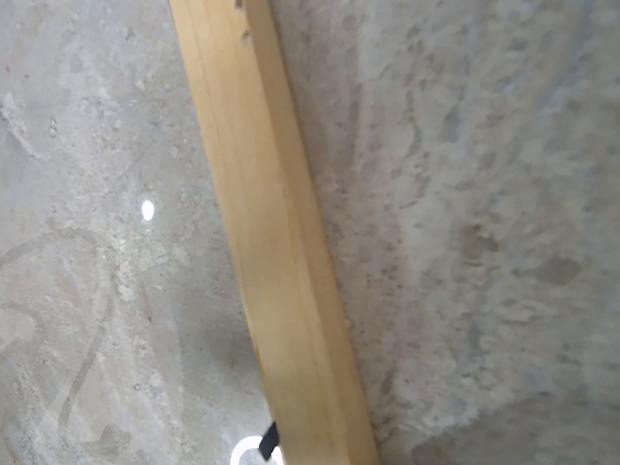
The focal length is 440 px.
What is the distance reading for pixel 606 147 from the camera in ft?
0.273

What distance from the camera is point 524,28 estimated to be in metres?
0.085

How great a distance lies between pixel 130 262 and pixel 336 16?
8.1 cm

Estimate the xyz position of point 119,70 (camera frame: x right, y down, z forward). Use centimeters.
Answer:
(-5.3, -4.1, 11.5)

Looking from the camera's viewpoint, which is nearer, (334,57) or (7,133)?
(334,57)

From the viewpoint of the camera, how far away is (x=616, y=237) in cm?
8.4

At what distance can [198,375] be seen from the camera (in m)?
0.116

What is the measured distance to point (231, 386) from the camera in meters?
0.113

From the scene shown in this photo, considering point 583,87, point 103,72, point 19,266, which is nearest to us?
point 583,87

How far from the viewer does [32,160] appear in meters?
0.131

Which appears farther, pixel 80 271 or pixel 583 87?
pixel 80 271

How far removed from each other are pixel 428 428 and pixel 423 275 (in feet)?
0.100

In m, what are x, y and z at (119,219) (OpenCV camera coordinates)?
(-0.056, -0.003, 0.120)

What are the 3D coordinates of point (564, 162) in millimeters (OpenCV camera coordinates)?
(42, -11, 85)

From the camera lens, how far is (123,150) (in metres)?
0.117

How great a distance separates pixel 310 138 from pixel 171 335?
64 millimetres

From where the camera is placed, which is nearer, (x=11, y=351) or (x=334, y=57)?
(x=334, y=57)

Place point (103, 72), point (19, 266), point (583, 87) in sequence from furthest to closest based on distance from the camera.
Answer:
point (19, 266) → point (103, 72) → point (583, 87)

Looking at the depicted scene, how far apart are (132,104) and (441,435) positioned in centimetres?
10.6

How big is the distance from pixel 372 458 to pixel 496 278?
0.146ft

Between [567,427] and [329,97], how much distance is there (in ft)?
0.244

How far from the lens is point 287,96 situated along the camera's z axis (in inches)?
3.85

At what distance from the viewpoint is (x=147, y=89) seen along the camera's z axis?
11.2cm
